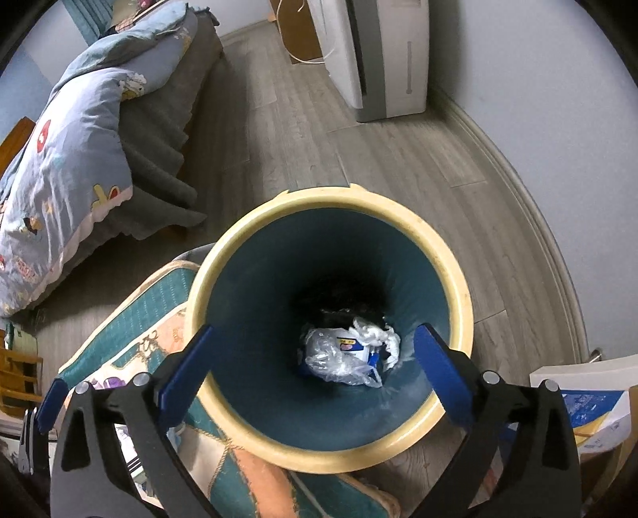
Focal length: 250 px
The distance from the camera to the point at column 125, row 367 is 25 cm.
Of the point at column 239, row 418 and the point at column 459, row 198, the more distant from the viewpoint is the point at column 459, row 198.
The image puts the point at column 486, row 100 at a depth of 38 cm.
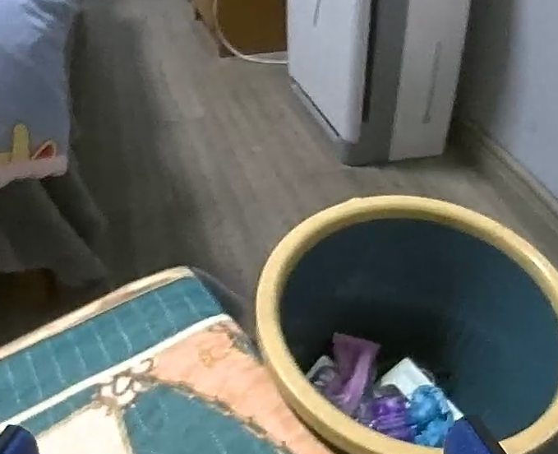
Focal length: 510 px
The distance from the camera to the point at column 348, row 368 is 48 cm.
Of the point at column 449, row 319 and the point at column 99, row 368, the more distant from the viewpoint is the point at column 449, row 319.
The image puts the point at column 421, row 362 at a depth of 54 cm.
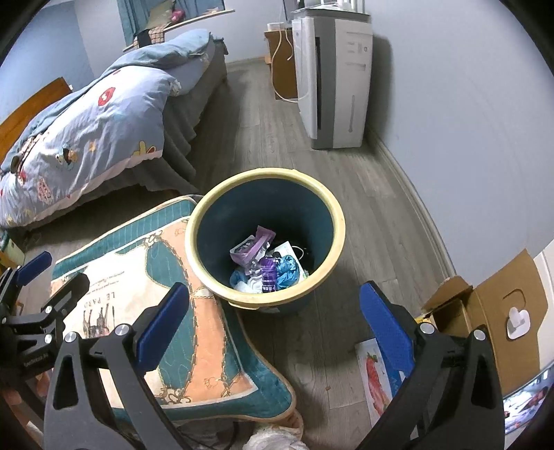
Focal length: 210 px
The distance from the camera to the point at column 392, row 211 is 65 cm.
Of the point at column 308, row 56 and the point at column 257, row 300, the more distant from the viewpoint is the point at column 308, row 56.
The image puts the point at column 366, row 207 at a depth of 67 cm.
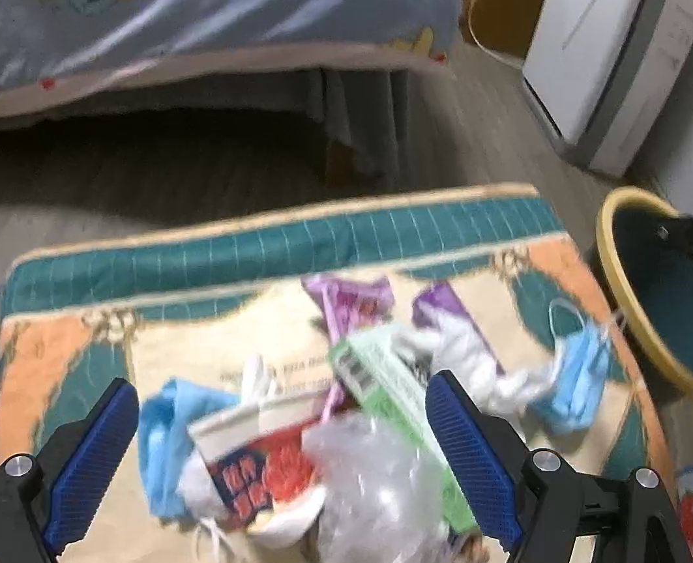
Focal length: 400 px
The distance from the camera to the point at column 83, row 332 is 24 cm.
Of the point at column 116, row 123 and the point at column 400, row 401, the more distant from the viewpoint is the point at column 116, row 123.
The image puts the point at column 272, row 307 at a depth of 28 cm.
